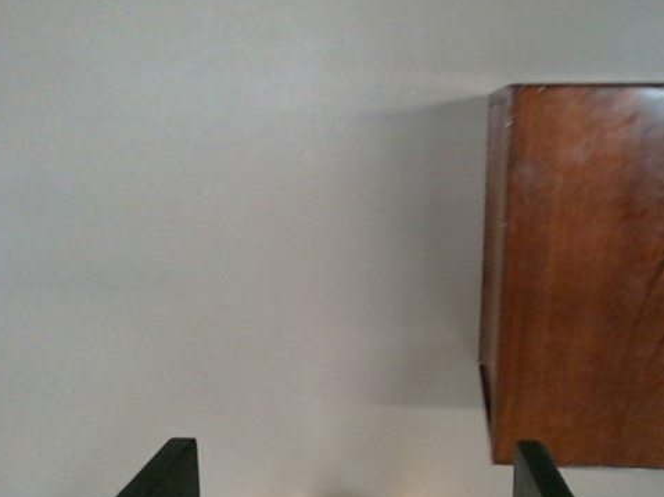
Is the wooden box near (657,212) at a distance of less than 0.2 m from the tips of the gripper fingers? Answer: No.
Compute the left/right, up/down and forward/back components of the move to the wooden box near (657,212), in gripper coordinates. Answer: 0.227 m right; 0.082 m up; 0.279 m forward.
